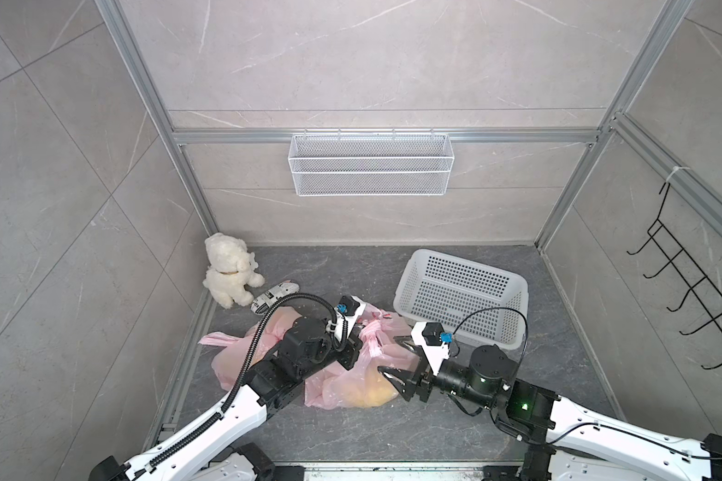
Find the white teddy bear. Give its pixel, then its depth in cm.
(230, 276), 99.7 cm
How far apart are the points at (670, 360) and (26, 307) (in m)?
1.275
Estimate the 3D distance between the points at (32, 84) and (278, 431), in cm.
83.3
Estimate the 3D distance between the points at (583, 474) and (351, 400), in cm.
46.5
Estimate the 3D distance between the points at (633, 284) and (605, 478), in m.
0.522
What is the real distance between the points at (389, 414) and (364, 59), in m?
0.875
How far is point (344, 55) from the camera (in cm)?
79.2
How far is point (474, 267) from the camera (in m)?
1.039
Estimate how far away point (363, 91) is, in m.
0.859
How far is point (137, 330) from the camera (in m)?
0.827
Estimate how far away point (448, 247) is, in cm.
122.2
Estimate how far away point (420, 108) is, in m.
0.887
